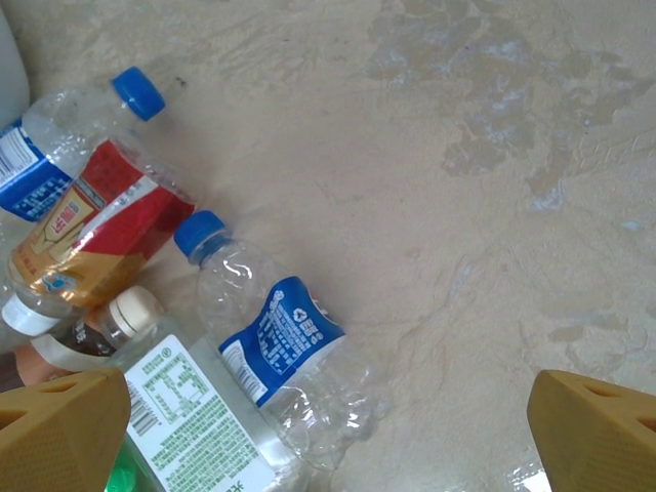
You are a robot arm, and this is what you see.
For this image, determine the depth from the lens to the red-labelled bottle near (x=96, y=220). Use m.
approximately 0.216 meters
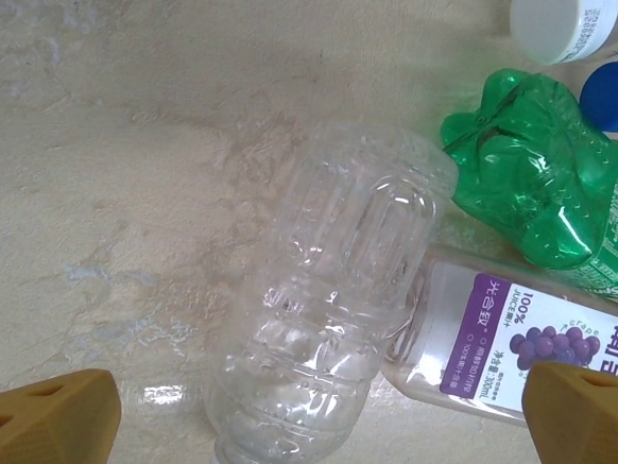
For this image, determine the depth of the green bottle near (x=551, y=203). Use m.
approximately 0.162 meters
